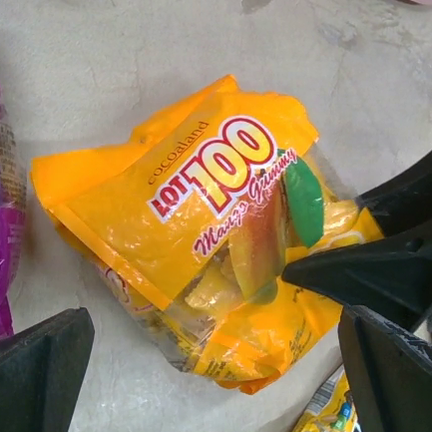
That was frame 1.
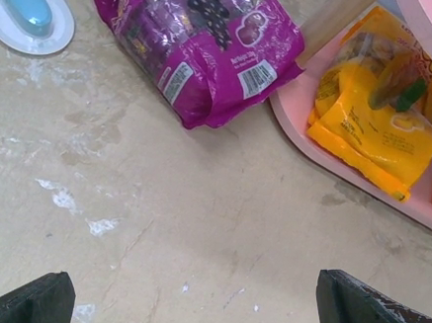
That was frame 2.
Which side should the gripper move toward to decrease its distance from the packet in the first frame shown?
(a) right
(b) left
b
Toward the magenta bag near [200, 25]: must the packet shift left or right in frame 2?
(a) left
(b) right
a
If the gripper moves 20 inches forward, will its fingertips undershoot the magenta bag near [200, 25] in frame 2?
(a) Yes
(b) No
b
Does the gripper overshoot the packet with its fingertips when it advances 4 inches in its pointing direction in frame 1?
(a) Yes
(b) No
a
